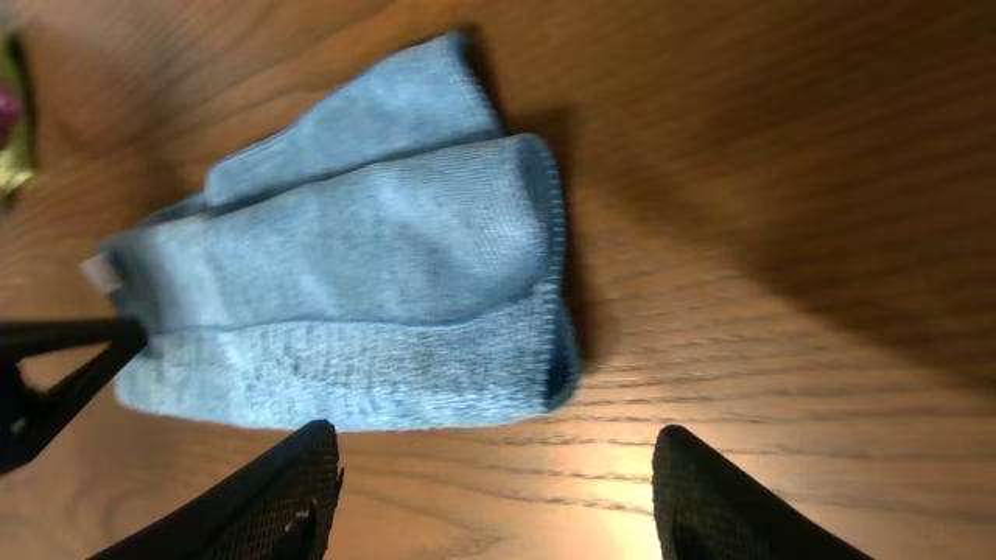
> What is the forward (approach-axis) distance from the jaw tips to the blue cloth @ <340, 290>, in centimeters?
10.4 cm.
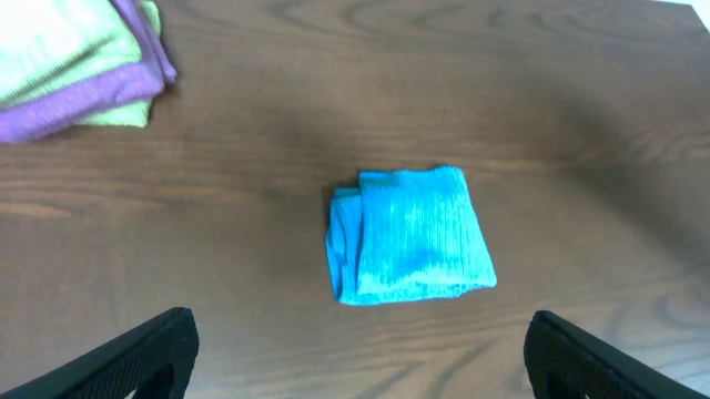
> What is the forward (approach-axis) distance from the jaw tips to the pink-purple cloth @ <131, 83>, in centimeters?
24.2 cm.
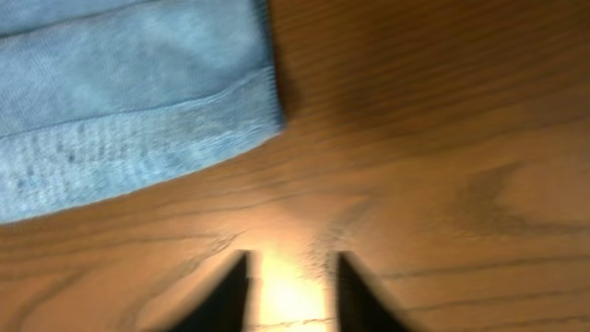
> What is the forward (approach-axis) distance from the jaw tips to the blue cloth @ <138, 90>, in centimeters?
9.7 cm.
